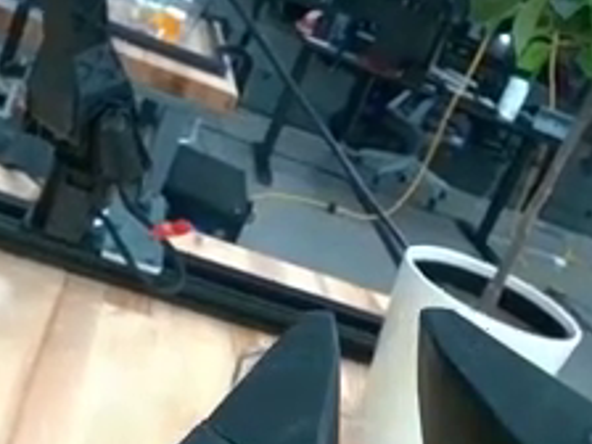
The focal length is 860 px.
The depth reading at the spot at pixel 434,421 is 0.10 m.
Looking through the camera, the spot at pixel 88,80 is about 0.63 m away.
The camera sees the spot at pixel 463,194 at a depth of 4.90 m.
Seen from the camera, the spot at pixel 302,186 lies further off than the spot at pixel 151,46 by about 2.66 m.
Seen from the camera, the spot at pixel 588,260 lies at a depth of 5.23 m.
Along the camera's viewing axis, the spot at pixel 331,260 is 3.60 m out.
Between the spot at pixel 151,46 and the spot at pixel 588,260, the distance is 4.03 m.
